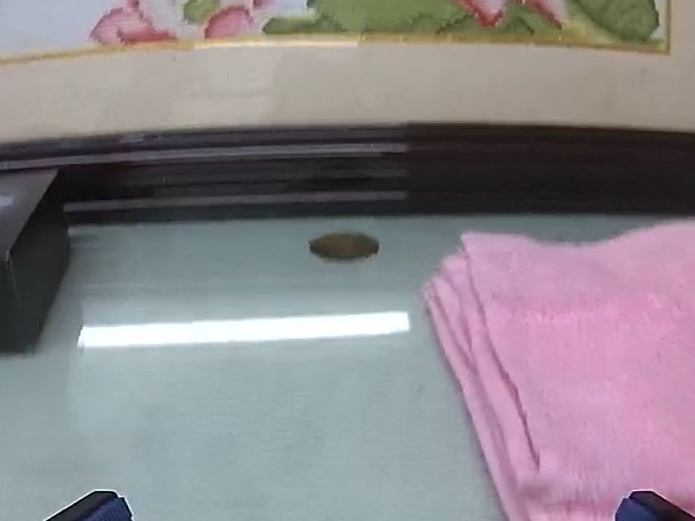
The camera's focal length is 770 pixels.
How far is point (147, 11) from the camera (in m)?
0.378
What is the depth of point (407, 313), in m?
0.330
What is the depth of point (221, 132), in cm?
40.0
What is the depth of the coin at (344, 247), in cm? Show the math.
Physical size ≈ 3.5 cm
Edge pixels: (308, 247), (378, 247)
Size in the image = 378 - 308 = 70 px
Distance from the camera = focal length * physical size / size in the image = 770 * 3.5 / 70 = 38.5 cm
